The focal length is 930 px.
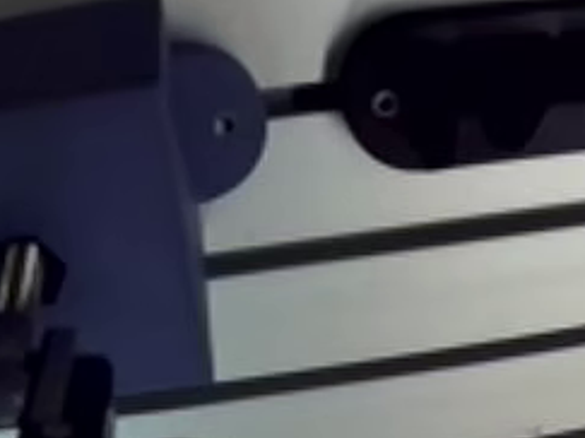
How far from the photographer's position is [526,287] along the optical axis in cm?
29.9

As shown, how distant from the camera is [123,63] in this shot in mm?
189

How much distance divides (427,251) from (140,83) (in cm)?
13.6

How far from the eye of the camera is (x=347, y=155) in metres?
0.267

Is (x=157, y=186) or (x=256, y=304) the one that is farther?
(x=256, y=304)

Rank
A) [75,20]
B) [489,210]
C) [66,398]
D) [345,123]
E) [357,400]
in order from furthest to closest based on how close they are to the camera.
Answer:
1. [357,400]
2. [489,210]
3. [345,123]
4. [75,20]
5. [66,398]

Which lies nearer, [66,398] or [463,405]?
[66,398]

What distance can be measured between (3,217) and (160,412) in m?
0.139

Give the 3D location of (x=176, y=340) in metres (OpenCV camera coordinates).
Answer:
(-0.026, 0.027, 0.204)

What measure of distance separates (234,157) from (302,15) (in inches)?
1.69

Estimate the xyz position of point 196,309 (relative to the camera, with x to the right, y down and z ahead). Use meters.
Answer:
(-0.021, 0.020, 0.201)

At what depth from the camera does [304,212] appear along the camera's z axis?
27.5 cm

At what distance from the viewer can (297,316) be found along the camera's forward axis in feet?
0.961

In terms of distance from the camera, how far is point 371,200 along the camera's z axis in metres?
0.276

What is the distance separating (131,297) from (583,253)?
0.538 feet

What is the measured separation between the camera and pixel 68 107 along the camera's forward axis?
175 mm

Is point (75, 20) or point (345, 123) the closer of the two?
point (75, 20)

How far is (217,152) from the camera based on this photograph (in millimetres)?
249

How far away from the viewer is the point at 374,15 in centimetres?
24.8

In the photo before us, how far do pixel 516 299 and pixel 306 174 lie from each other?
86 millimetres

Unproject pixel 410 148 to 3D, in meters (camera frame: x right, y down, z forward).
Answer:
(0.033, -0.020, 0.255)

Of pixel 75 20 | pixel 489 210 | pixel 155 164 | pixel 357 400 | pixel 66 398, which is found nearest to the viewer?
pixel 66 398
